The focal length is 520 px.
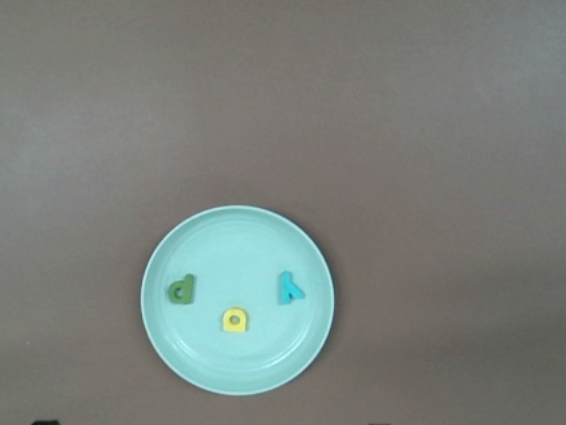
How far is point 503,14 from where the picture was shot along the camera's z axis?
0.536 meters

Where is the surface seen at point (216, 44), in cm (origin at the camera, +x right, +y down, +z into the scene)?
(-6.8, -17.0, 53.6)

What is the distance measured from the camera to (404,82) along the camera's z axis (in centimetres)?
53.9

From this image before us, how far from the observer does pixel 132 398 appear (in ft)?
1.828

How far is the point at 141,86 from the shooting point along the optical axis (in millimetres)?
538

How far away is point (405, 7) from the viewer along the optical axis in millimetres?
535

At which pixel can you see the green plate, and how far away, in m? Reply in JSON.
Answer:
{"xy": [172, 341], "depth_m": 0.541}

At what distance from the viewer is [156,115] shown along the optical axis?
539mm

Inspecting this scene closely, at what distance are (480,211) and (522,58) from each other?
0.156m

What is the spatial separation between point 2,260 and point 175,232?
7.96 inches

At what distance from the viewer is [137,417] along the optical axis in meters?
0.559

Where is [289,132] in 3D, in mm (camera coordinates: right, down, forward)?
(5, -82, 541)

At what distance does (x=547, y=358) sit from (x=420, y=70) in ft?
1.085

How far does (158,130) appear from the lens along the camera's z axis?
540 mm

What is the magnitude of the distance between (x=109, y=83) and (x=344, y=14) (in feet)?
0.817
